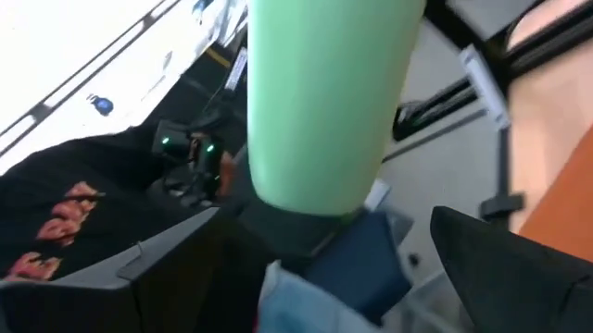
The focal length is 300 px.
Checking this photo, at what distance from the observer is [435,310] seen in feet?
4.25

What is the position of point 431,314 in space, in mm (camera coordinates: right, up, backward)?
(558, -607, -1243)

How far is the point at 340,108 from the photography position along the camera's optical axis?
11.8 centimetres

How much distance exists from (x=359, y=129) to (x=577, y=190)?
1.210 feet

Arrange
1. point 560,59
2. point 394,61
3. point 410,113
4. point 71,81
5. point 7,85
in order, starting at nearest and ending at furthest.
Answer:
point 394,61 < point 560,59 < point 410,113 < point 7,85 < point 71,81

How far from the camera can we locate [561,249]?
1.052 feet

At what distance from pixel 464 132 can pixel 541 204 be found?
1793mm

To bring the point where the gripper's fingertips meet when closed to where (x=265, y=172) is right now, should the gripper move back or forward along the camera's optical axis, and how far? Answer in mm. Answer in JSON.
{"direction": "forward", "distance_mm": 26}

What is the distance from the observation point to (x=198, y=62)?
2450 millimetres

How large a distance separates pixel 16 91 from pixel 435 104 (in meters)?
2.69

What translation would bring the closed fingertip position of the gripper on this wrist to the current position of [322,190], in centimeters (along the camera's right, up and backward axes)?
(0.1, 0.9, -2.6)

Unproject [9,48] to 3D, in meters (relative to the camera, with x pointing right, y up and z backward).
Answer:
(-2.078, 0.871, -2.146)

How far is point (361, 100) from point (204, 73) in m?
2.56

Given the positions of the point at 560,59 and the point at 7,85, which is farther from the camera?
the point at 7,85

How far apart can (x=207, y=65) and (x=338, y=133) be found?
2.60m

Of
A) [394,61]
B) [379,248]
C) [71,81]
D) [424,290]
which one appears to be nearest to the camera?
[394,61]

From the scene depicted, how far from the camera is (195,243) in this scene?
82mm

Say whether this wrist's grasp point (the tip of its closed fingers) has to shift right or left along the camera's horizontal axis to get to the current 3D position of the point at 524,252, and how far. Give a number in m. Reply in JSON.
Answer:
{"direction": "right", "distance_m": 0.042}

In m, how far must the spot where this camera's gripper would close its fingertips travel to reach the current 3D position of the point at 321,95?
0.05

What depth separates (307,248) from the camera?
1.55m

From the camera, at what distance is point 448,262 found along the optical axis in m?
0.10

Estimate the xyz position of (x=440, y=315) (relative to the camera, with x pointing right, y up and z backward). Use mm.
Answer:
(601, -619, -1250)

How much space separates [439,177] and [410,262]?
1.932 feet

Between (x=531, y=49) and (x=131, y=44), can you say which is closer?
(x=531, y=49)

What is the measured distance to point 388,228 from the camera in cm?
112.0

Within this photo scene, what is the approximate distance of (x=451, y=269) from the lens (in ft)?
0.31
